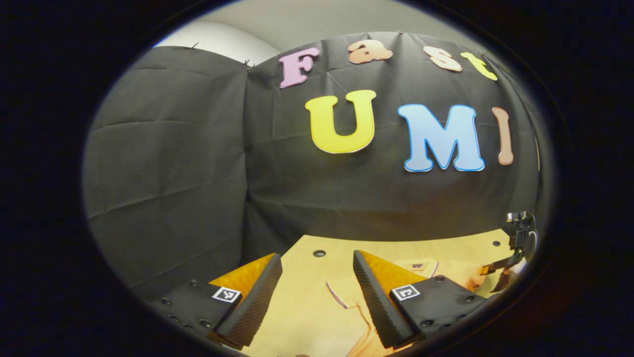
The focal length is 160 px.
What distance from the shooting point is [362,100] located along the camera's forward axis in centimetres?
60.9

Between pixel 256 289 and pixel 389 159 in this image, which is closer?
pixel 256 289

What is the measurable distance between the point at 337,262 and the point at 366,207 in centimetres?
29.5

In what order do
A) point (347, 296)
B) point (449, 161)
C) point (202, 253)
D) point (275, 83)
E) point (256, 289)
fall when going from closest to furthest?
point (256, 289), point (347, 296), point (449, 161), point (202, 253), point (275, 83)

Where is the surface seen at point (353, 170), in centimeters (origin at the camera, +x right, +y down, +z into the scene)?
(15.2, -5.6, 67.5)

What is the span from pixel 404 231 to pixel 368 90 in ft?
2.469

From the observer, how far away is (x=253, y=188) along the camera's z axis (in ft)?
3.049

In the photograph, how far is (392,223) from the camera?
0.635 meters

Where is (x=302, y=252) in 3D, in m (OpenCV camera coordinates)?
(-0.069, 0.351, 0.638)

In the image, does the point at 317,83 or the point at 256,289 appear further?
the point at 317,83

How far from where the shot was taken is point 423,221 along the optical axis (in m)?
0.570

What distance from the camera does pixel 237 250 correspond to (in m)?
0.827

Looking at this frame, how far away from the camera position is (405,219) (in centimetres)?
60.6

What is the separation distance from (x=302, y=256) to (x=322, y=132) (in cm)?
63.4

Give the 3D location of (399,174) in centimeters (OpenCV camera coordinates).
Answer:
(33.3, -3.5, 59.0)

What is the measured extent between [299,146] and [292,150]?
0.044m

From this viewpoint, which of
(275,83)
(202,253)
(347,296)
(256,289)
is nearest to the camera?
(256,289)

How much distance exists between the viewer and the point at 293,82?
75.7 cm

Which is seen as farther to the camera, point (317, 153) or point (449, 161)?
point (317, 153)

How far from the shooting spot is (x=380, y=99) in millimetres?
581

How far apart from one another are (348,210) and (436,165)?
45.4cm

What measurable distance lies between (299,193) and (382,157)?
0.442 meters

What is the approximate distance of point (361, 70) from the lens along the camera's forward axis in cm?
59.3
